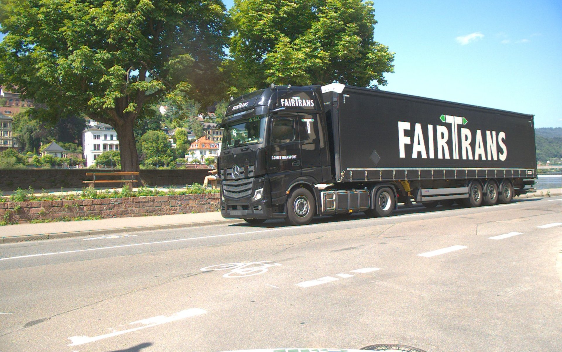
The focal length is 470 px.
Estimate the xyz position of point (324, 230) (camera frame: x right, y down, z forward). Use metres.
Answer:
(0.97, 1.35, 11.73)

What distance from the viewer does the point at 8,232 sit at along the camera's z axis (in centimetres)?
1247

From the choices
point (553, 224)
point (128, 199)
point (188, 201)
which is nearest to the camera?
point (553, 224)

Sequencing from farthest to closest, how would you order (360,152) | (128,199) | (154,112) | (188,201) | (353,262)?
(154,112) → (188,201) → (128,199) → (360,152) → (353,262)

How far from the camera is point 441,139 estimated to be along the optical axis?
58.9ft

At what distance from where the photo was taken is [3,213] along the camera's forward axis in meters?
14.1

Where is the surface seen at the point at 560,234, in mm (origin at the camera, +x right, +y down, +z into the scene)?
(6317, 1336, 10848)

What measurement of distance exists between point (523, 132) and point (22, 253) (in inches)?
836

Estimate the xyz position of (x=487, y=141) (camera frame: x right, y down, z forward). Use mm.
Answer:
(8579, -1282, 20103)

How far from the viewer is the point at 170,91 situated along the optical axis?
24.5 metres

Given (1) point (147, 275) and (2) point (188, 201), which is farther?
(2) point (188, 201)

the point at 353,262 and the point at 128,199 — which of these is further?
the point at 128,199

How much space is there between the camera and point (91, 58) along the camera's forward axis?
19.4m

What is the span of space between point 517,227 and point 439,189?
5.72 m

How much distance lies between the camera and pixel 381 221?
44.7ft

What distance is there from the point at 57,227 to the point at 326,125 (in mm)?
8312

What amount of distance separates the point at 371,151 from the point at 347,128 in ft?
4.09

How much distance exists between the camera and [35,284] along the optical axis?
6464 millimetres

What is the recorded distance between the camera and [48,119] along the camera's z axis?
25287mm

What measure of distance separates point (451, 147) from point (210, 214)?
31.3 ft

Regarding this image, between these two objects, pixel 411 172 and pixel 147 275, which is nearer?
pixel 147 275

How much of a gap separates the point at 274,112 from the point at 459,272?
7.37 m

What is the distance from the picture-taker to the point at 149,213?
16841mm
